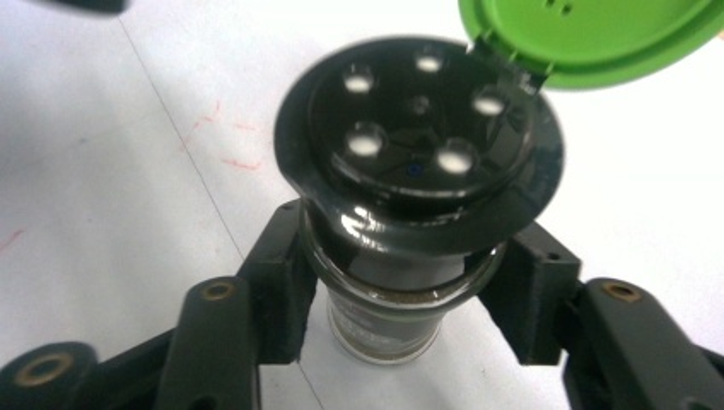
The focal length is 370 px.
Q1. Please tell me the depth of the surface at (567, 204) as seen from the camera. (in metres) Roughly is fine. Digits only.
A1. 0.17

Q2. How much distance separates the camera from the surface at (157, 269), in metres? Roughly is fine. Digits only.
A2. 0.15

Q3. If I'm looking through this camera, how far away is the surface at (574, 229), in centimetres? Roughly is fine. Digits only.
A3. 16

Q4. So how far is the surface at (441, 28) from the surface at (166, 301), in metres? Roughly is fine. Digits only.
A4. 0.21

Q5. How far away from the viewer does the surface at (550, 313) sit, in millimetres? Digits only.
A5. 70

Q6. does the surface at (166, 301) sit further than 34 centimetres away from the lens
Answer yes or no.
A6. no

